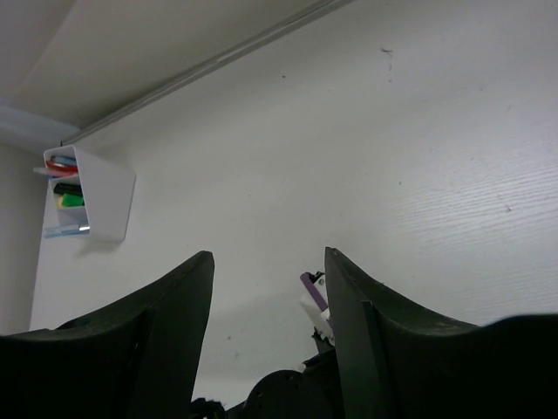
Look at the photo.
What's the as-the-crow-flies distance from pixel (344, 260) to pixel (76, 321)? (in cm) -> 8.4
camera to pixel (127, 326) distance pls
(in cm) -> 7.0
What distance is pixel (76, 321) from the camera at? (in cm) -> 7.6
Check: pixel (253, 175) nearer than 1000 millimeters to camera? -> Yep
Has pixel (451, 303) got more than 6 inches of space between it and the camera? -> Yep
